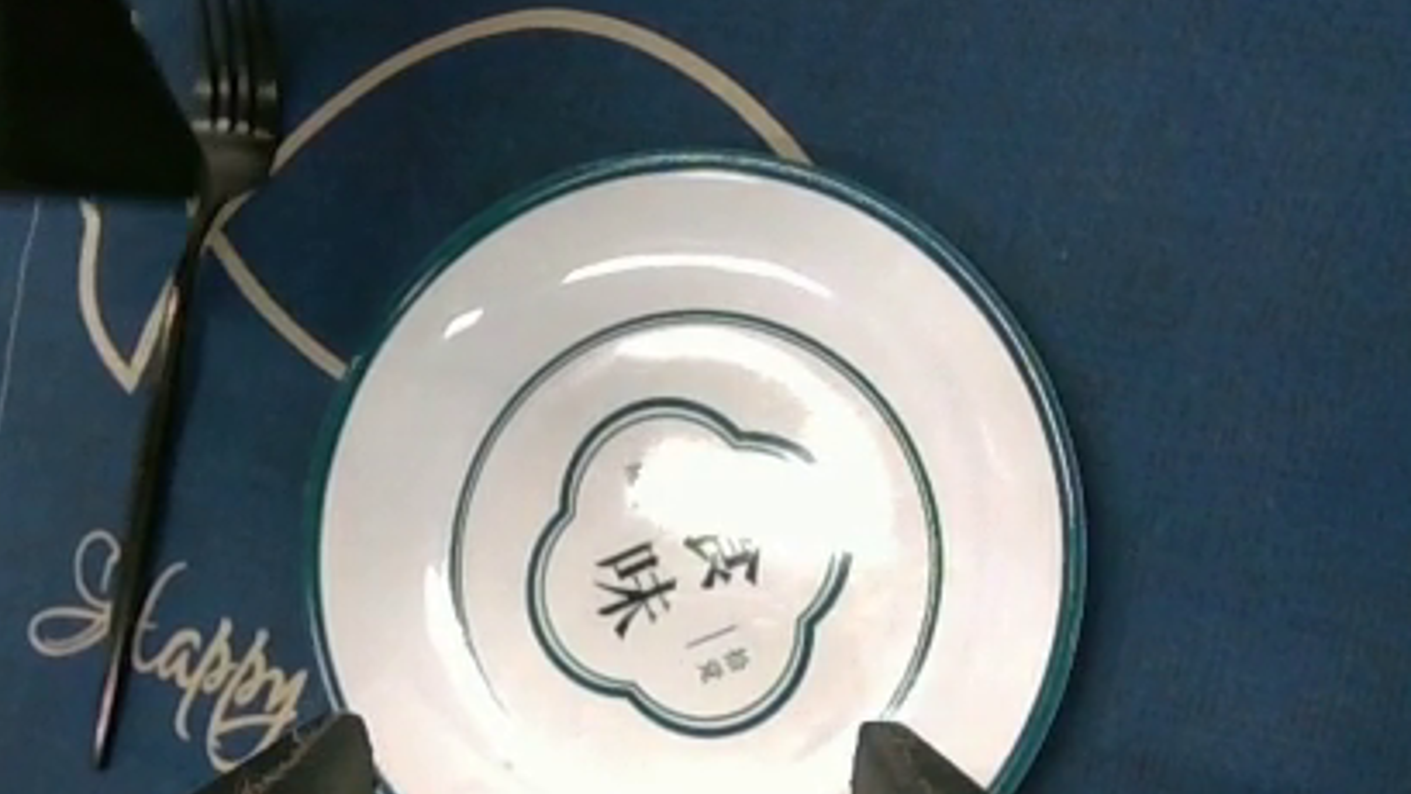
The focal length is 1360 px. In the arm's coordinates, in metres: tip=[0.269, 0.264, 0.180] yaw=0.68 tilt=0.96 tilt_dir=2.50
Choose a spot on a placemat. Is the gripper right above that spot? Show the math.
Placemat: pixel (1305, 88)
Where the gripper would land: (880, 699)
Offset right in the image ≈ 0.089 m
Offset up in the image ≈ 0.126 m
Image right, in the arm's axes = (cos(yaw), sin(yaw)) = (cos(0.68), sin(0.68)) = (0.778, 0.629)
Image up, in the arm's axes = (-sin(yaw), cos(yaw)) = (-0.629, 0.778)
Move = offset right * image right + offset up * image up = 0.089 * (0.778, 0.629) + 0.126 * (-0.629, 0.778) = (-0.010, 0.154) m
Goal = tip + move = (0.269, 0.264) + (-0.010, 0.154) = (0.259, 0.418) m
Length of the move = sqrt((-0.010)^2 + 0.154^2) = 0.154 m
Lined up (within 0.02 m)? 0.154 >= 0.02, so no
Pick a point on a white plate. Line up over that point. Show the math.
White plate: pixel (702, 485)
Where the gripper would land: (880, 699)
Offset right in the image ≈ -0.041 m
Offset up in the image ≈ 0.048 m
Image right, in the arm's axes = (cos(yaw), sin(yaw)) = (cos(0.68), sin(0.68)) = (0.778, 0.629)
Image up, in the arm's axes = (-sin(yaw), cos(yaw)) = (-0.629, 0.778)
Move = offset right * image right + offset up * image up = -0.041 * (0.778, 0.629) + 0.048 * (-0.629, 0.778) = (-0.062, 0.012) m
Goal = tip + move = (0.269, 0.264) + (-0.062, 0.012) = (0.207, 0.276) m
Length of the move = sqrt((-0.062)^2 + 0.012^2) = 0.063 m
Lined up before the move (within 0.02 m)? 0.063 >= 0.02, so no
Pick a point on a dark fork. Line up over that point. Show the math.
Dark fork: pixel (239, 98)
Where the gripper would land: (880, 699)
Offset right in the image ≈ -0.165 m
Offset up in the image ≈ 0.154 m
Image right, in the arm's axes = (cos(yaw), sin(yaw)) = (cos(0.68), sin(0.68)) = (0.778, 0.629)
Image up, in the arm's axes = (-sin(yaw), cos(yaw)) = (-0.629, 0.778)
Move = offset right * image right + offset up * image up = -0.165 * (0.778, 0.629) + 0.154 * (-0.629, 0.778) = (-0.225, 0.016) m
Goal = tip + move = (0.269, 0.264) + (-0.225, 0.016) = (0.044, 0.280) m
Length of the move = sqrt((-0.225)^2 + 0.016^2) = 0.226 m
Lined up before the move (within 0.02 m)? 0.226 >= 0.02, so no
